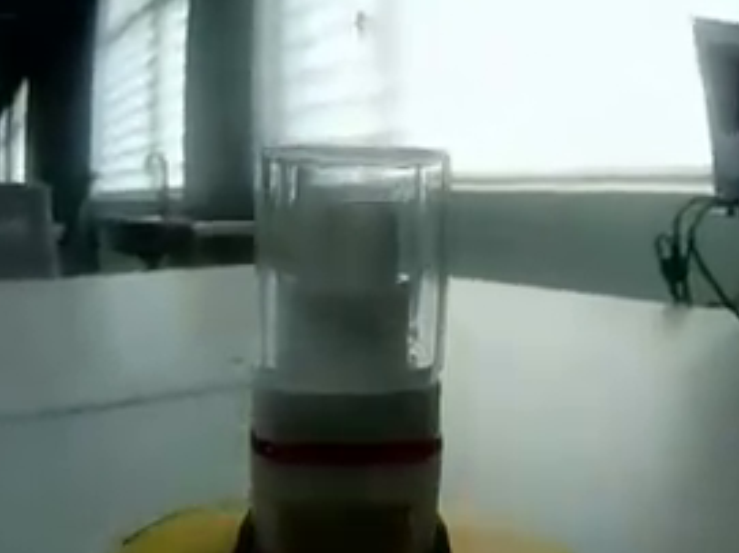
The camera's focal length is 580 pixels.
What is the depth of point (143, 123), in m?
3.182
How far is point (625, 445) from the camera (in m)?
0.244
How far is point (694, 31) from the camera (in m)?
0.615
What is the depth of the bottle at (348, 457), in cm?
8.3
